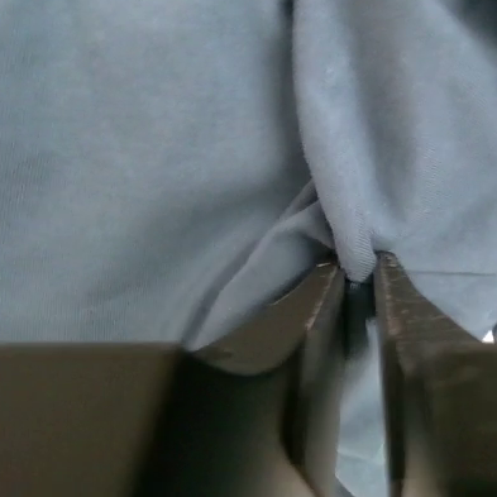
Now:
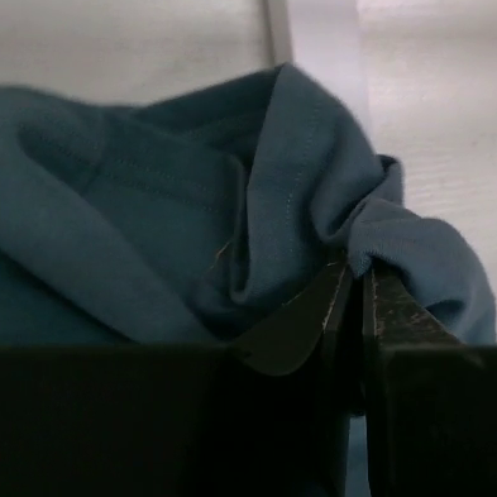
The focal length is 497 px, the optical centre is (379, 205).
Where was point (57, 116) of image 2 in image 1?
out of view
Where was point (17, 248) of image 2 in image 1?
out of view
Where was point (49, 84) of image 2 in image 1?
out of view
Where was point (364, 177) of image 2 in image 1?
moved
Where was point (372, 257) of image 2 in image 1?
on the gripper
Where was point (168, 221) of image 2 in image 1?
out of view
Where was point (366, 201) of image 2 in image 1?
moved
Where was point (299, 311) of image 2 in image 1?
on the gripper
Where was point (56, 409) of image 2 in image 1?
on the gripper
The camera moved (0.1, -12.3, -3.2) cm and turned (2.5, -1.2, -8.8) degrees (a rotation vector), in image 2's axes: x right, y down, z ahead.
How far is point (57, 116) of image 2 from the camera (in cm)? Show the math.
Match in image 1: out of view, so can't triangulate
Depth ≈ 15.0 cm
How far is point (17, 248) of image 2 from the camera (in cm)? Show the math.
Match in image 1: out of view, so can't triangulate
Depth ≈ 14.0 cm
